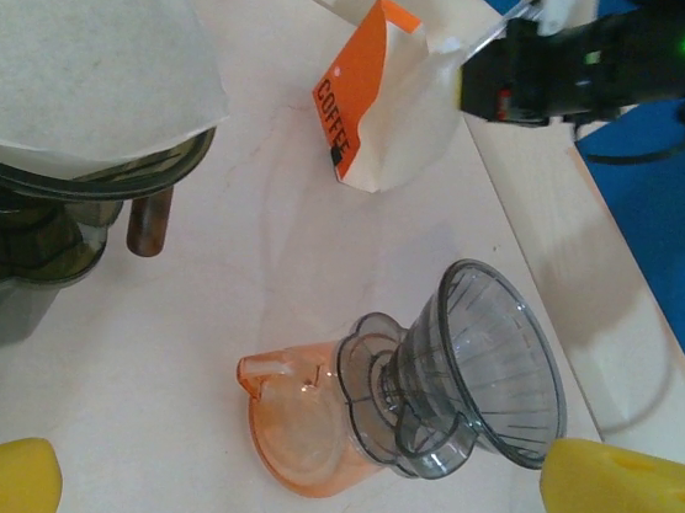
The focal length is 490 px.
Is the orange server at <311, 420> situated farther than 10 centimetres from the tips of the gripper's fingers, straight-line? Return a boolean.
true
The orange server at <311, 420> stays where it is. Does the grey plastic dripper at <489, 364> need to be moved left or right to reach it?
left
